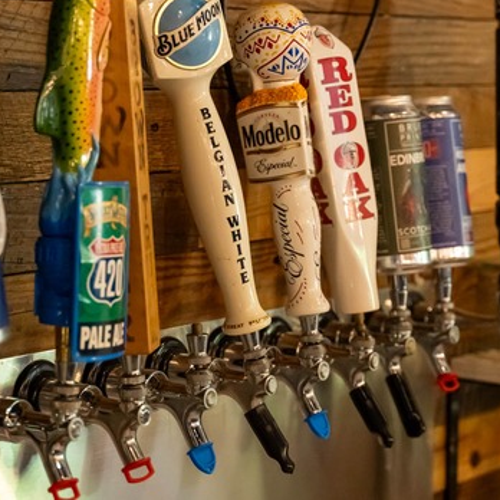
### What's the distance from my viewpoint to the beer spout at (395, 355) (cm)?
157.6 centimeters

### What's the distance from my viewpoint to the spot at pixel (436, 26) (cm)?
176.2 centimeters

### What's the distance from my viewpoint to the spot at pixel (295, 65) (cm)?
145.7 centimeters

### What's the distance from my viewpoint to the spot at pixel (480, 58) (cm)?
180.8 centimeters

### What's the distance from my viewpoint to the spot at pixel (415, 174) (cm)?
154.8 centimeters

